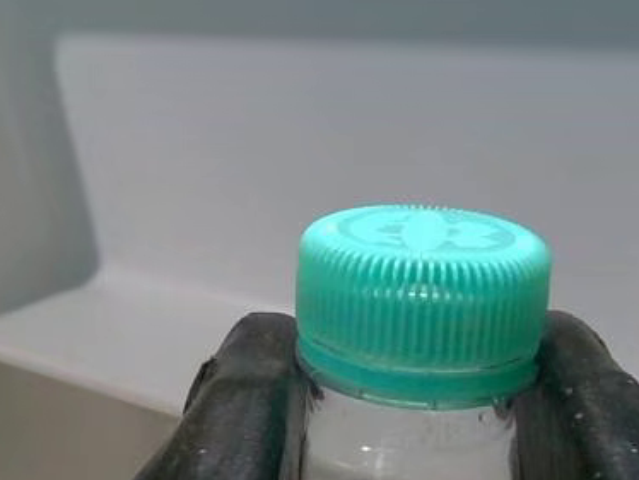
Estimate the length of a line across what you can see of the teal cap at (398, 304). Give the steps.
True span ≈ 2.9 cm
Edge pixels: (296, 297), (543, 315)
Apparent span = √((543 − 296)² + (315 − 297)²) = 248 px
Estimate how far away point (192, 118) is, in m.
0.28
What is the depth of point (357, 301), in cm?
7.3
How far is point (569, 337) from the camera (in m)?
0.09
